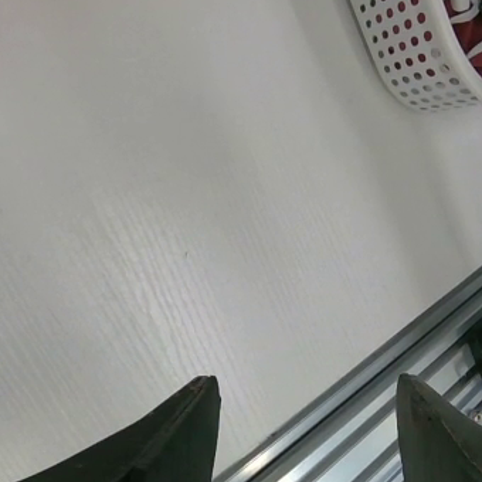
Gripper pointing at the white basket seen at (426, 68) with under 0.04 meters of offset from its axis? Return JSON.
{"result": false}
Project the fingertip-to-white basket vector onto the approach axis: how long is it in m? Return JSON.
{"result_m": 0.289}
